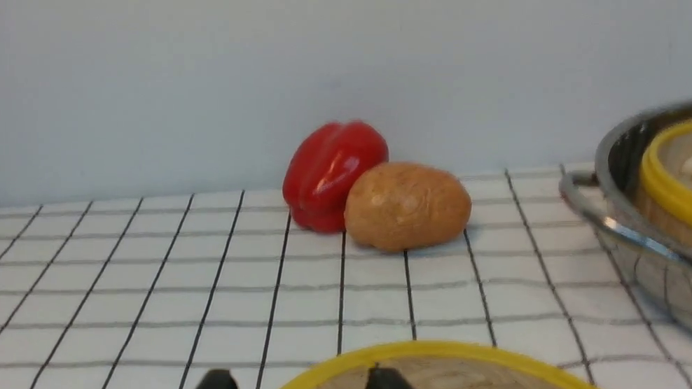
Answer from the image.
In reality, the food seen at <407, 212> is 6.0 cm wide.
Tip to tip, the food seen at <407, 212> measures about 8.7 cm.
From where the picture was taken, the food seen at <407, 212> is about 42.6 cm away.
